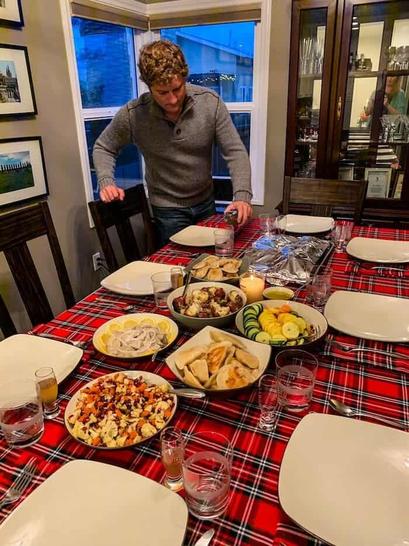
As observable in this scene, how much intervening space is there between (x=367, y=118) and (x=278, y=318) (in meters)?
2.14

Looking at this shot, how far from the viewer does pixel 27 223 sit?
1.60 m

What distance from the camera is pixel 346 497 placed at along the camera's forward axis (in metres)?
0.70

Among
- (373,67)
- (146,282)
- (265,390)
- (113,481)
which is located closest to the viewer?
(113,481)

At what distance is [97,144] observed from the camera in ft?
7.18

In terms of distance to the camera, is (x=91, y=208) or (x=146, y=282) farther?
(x=91, y=208)

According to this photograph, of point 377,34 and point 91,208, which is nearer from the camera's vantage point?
point 91,208

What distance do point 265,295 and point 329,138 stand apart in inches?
72.0

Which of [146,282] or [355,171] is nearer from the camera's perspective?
[146,282]

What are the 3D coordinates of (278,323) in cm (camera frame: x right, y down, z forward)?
(20, 14, 114)

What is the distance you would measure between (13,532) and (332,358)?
2.58 ft

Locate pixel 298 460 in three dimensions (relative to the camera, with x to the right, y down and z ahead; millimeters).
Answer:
(171, 339, 749)

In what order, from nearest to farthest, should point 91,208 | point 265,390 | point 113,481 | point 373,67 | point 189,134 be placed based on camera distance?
point 113,481, point 265,390, point 91,208, point 189,134, point 373,67

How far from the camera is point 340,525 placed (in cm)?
65

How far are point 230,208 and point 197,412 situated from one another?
1.23m

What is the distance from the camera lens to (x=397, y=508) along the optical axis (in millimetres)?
673

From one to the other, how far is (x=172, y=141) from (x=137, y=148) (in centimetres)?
137

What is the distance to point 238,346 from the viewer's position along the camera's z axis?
1041 mm

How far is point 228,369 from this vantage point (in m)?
0.93

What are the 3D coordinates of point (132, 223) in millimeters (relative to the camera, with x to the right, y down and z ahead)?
(-587, -407, 3396)

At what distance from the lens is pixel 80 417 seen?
0.85 metres

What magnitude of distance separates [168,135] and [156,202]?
0.39 meters

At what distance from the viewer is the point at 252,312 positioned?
120 cm
